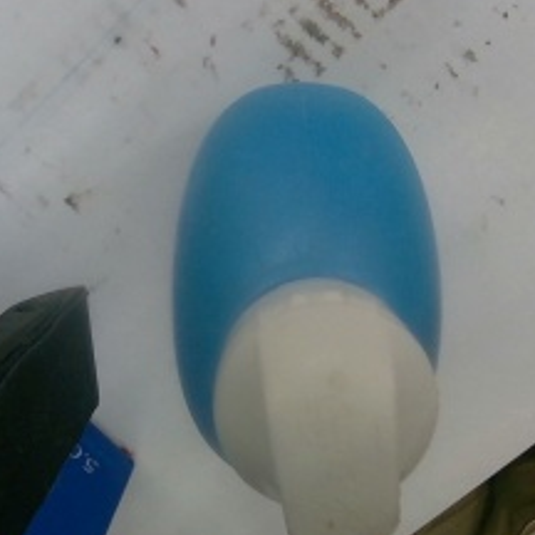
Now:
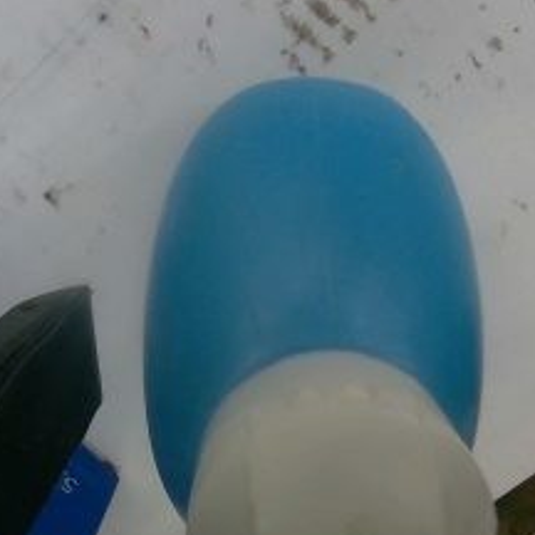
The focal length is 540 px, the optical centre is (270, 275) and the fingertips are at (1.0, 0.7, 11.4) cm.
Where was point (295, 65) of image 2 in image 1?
[291, 79]
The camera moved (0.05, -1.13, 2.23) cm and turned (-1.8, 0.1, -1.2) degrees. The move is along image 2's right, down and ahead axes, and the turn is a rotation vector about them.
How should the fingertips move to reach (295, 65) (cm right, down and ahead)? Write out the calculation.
Same point in image 1: (291, 79)
Lens distortion: small
With the camera's turn undone = (291, 79) rotated by (1.8, -0.1, 1.2) degrees = (295, 60)
Disparity in y = 60 - 65 = -5 px, too small to triangulate
Depth by eye ≈ 21.9 cm
Right of the camera = (x - centre x) · depth / focal length = (295 - 270) · 21.9 / 540 = 1.0 cm
Down from the camera = (y - centre y) · depth / focal length = (65 - 275) · 21.9 / 540 = -8.5 cm
Offset = (right, down, depth) - fingertips = (1.0, -8.5, 21.9) - (1.0, 0.7, 11.4) = (0.0, -9.2, 10.5) cm
Between the fingers? no
